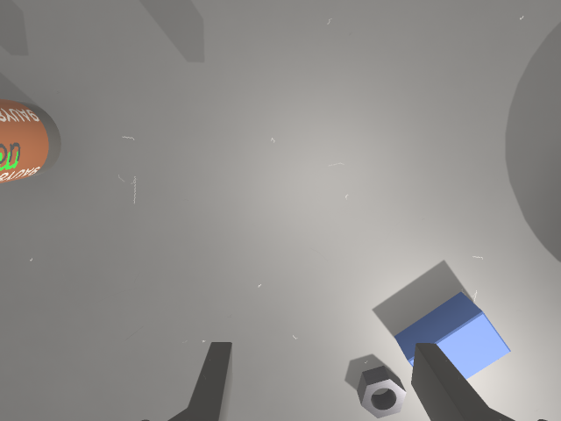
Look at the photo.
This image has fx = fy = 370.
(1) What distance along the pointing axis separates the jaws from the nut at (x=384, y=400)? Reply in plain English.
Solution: Close to 12.5 centimetres.
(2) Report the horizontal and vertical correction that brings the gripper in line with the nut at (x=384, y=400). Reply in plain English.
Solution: Translate 7.1 centimetres right and 12.6 centimetres down.
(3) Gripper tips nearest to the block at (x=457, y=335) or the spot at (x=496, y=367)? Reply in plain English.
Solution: The answer is the block at (x=457, y=335).
